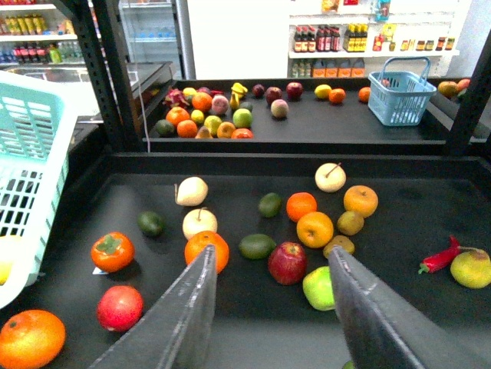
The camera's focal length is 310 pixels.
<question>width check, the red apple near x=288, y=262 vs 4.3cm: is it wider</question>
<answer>yes</answer>
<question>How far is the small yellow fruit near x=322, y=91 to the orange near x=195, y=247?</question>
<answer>128.8cm</answer>
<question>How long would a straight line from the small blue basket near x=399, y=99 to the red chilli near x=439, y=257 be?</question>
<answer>83.3cm</answer>
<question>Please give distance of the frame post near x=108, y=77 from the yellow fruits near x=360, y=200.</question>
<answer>78.4cm</answer>
